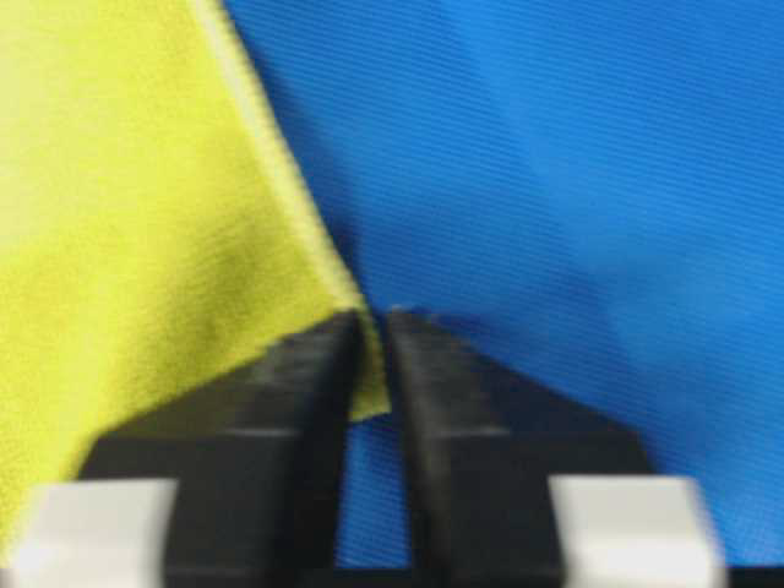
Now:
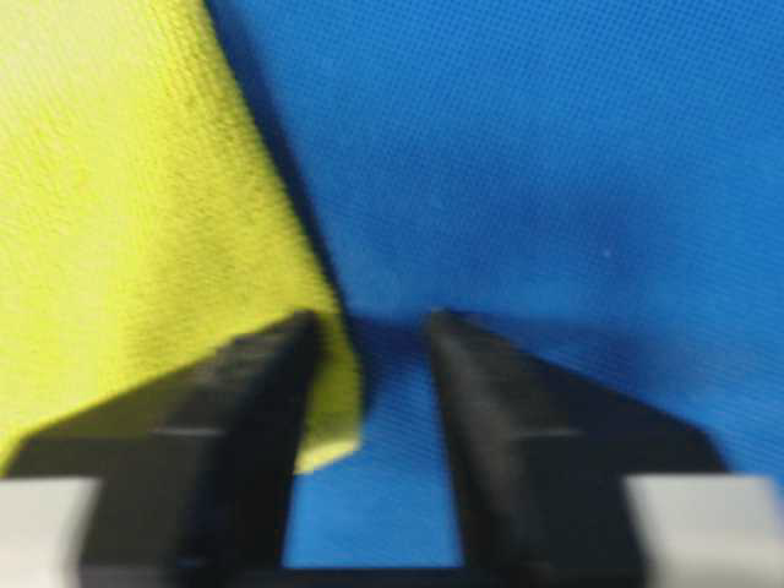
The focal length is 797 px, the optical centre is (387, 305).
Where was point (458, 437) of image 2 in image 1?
on the gripper
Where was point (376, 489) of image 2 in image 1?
out of view
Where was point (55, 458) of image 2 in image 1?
on the gripper
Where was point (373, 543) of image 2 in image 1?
out of view
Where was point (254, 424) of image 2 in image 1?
on the gripper
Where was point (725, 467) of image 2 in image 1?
on the gripper
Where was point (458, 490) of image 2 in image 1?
on the gripper
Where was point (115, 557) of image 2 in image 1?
on the gripper
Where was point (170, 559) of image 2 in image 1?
on the gripper
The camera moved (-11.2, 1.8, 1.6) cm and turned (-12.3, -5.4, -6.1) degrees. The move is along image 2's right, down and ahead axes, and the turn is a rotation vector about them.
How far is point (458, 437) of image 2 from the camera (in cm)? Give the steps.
In image 1: it moves with the camera, so can't triangulate
Estimated depth ≈ 12.9 cm
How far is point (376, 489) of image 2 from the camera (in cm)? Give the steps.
In image 1: out of view, so can't triangulate
Estimated depth ≈ 15.8 cm
